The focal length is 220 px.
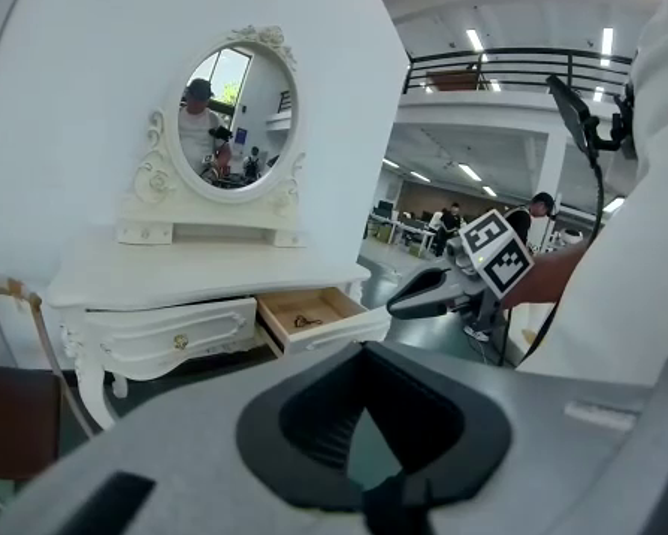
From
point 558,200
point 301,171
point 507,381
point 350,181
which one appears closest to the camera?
point 507,381

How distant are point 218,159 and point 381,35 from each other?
54.50 inches

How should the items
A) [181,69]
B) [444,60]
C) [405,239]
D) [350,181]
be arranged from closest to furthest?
[181,69]
[350,181]
[444,60]
[405,239]

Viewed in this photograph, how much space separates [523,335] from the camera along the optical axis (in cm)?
201.8

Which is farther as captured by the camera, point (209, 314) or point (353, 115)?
point (353, 115)

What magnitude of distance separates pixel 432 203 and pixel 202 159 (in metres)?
5.672

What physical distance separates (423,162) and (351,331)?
213.14 inches

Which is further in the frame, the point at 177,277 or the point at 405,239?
the point at 405,239

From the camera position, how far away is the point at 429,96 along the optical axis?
9.941ft

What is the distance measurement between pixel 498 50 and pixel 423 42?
1.347m

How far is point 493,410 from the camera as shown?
0.170 feet

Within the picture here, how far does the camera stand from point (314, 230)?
4.307 feet

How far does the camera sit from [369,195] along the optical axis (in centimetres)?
161.3

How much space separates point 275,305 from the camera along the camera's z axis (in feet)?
2.862

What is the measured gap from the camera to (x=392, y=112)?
56.33 inches

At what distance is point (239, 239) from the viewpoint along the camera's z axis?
96.6 centimetres

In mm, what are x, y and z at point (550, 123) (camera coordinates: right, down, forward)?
(2865, -1846, 1816)

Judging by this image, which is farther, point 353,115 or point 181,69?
point 353,115

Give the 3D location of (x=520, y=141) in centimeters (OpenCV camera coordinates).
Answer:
(342.1, -225.2, 291.7)

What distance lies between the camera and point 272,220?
1.032m

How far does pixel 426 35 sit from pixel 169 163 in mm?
4546

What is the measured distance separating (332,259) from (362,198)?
68.3cm

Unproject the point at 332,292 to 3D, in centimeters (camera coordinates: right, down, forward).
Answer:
(-0.7, 10.2, 92.7)
